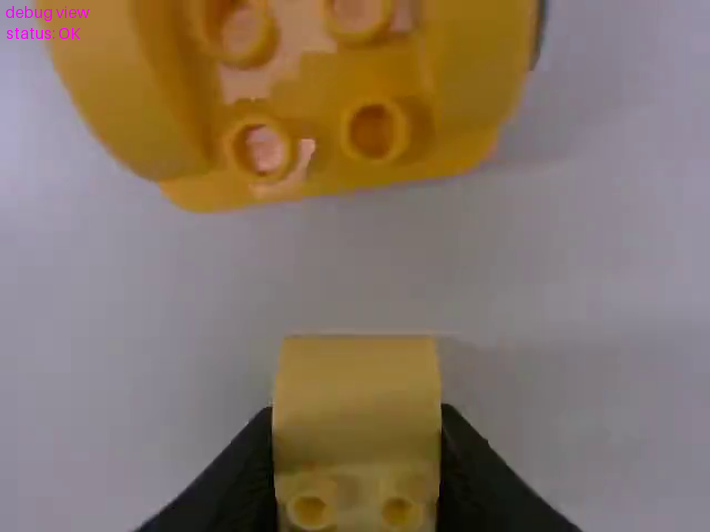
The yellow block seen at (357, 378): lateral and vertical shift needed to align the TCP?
0 mm to the left, then 19 mm up.
